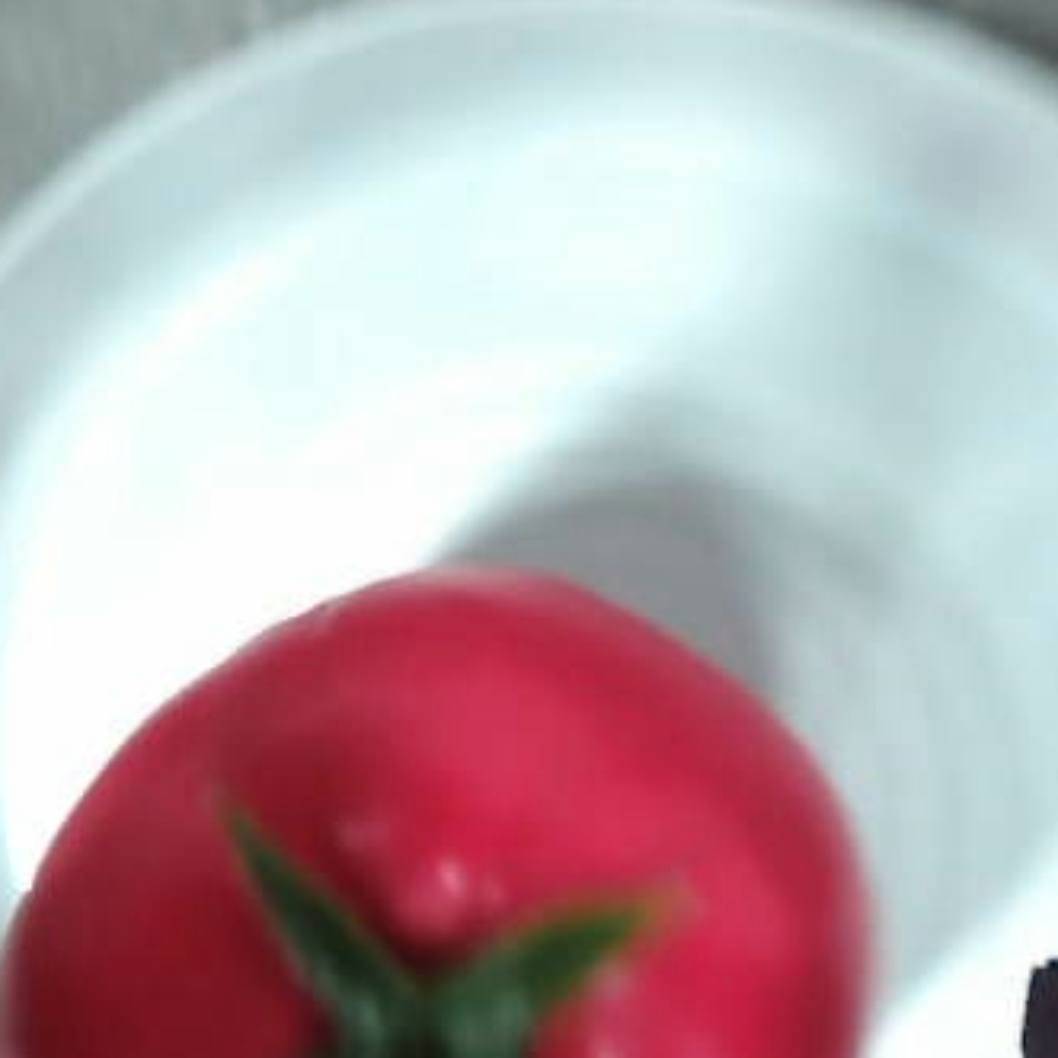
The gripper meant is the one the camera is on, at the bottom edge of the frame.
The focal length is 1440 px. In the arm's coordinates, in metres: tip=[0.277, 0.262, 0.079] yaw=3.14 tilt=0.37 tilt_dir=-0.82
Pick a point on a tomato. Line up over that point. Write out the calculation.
Tomato: pixel (442, 992)
Going straight down, the gripper lands at: (503, 1010)
Error right in the image ≈ -0.002 m
Error up in the image ≈ 0.005 m
Image right, in the arm's axes = (cos(yaw), sin(yaw)) = (cos(3.14), sin(3.14)) = (-1.000, 0.002)
Image up, in the arm's axes = (-sin(yaw), cos(yaw)) = (-0.002, -1.000)
Move = error right × image right + error up × image up = -0.002 × (-1.000, 0.002) + 0.005 × (-0.002, -1.000) = (0.002, -0.005) m
Goal = tip + move = (0.277, 0.262) + (0.002, -0.005) = (0.279, 0.257) m
Distance to move = √(0.002² + (-0.005)²) = 0.005 m
Lined up before moving (within 0.02 m)? 0.005 < 0.02, so yes
